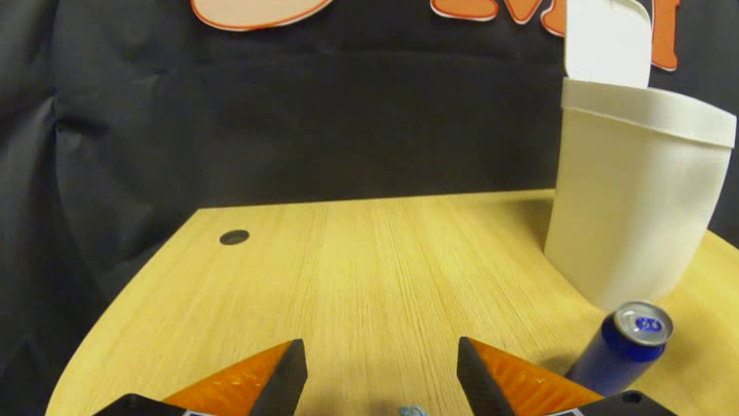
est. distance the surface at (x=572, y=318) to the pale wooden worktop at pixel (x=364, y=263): 28.9 centimetres.
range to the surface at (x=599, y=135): 27.5 centimetres.
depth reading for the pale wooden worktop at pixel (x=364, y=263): 43.5 centimetres.
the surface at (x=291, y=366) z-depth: 12.5 centimetres.
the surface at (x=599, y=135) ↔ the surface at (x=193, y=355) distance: 52.2 centimetres.
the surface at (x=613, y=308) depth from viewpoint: 28.2 centimetres.
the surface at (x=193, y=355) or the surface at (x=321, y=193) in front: The surface at (x=193, y=355).
